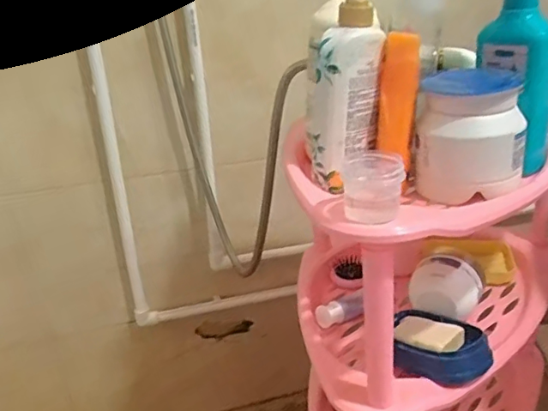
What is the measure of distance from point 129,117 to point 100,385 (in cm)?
55.1

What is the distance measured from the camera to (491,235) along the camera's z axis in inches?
32.63

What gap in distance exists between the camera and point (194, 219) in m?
1.00

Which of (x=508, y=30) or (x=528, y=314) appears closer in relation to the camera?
(x=508, y=30)

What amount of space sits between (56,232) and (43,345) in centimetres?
24.2

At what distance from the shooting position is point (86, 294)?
1.00 m

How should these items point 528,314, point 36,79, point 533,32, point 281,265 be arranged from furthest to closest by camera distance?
point 281,265
point 36,79
point 528,314
point 533,32

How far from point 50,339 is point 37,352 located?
3.5 cm

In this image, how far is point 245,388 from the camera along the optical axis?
1.15m

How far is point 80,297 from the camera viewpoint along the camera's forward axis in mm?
1002

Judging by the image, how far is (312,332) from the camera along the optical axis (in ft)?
2.21

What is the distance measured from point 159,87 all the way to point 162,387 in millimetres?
607

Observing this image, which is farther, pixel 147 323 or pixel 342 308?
pixel 147 323

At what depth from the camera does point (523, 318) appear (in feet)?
2.24

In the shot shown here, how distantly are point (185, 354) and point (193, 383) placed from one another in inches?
2.81

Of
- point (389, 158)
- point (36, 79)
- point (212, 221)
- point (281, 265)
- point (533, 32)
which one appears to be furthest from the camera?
point (281, 265)

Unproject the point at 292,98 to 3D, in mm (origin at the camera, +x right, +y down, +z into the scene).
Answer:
(24, -136, 694)

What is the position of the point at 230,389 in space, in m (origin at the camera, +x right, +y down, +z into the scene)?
(-0.093, 0.392, 1.144)

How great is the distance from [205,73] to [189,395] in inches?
25.88

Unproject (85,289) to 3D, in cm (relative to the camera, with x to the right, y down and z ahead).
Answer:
(-34.4, 15.4, 99.9)

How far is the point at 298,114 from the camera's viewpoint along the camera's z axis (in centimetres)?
69.1

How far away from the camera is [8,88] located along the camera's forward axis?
84.4 cm
